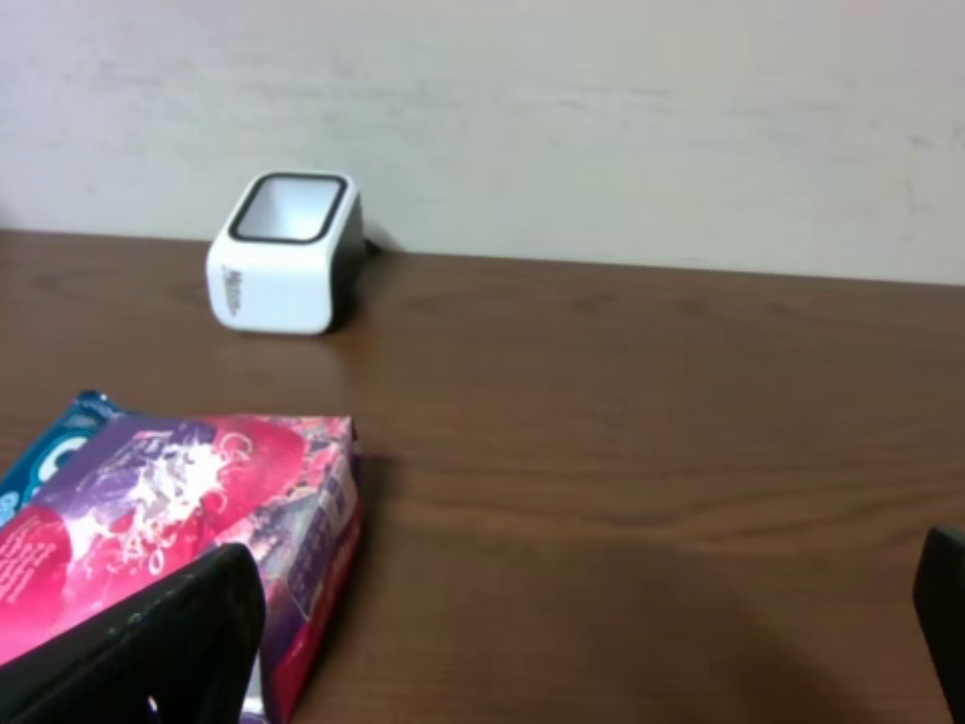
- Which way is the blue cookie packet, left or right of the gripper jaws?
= left
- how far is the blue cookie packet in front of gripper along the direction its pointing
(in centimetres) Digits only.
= 20.4
